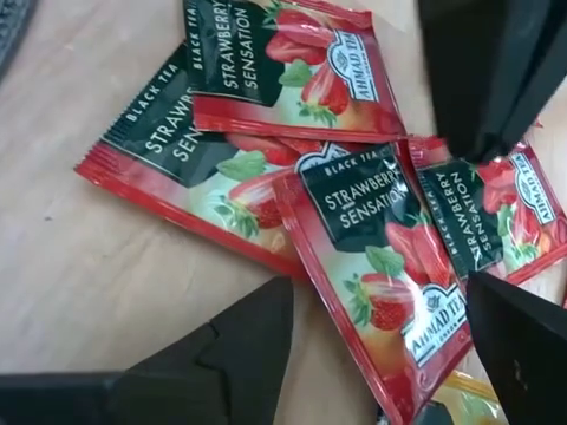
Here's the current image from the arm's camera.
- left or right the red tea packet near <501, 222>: right
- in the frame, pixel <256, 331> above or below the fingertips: below
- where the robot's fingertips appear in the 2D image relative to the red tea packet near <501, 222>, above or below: below
